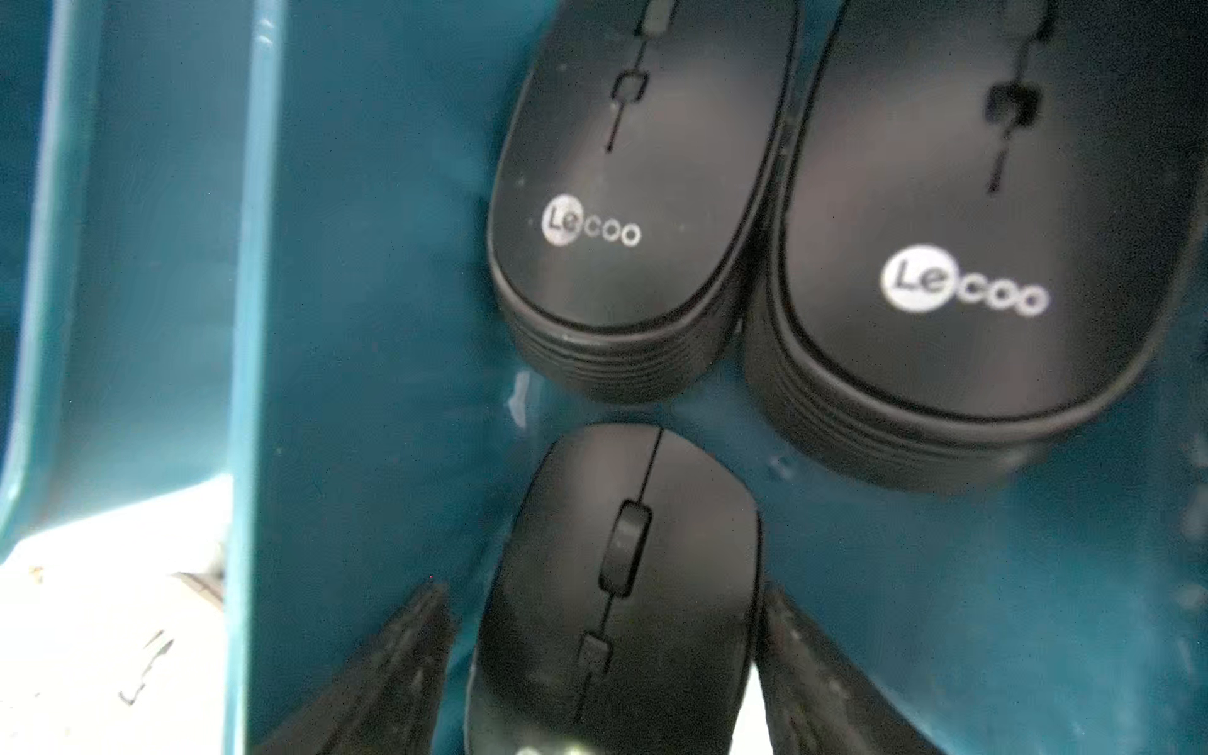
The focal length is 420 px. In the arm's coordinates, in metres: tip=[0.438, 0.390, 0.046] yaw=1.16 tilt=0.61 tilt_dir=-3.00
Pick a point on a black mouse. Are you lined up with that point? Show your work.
Black mouse: at (620, 589)
Going straight down, the gripper lands at: (601, 612)
Gap right in the picture ≈ 0.006 m
Gap up in the picture ≈ 0.007 m
Picture right, in the arm's axes = (cos(yaw), sin(yaw)) = (cos(1.16), sin(1.16)) = (0.399, 0.917)
Picture up, in the arm's axes = (-sin(yaw), cos(yaw)) = (-0.917, 0.399)
Move = gap right * picture right + gap up * picture up = 0.006 * (0.399, 0.917) + 0.007 * (-0.917, 0.399) = (-0.004, 0.008) m
Target = tip + move = (0.438, 0.390) + (-0.004, 0.008) = (0.434, 0.398) m
Distance to move = sqrt((-0.004)^2 + 0.008^2) = 0.009 m
Lined up (within 0.02 m)? 0.009 < 0.02, so yes
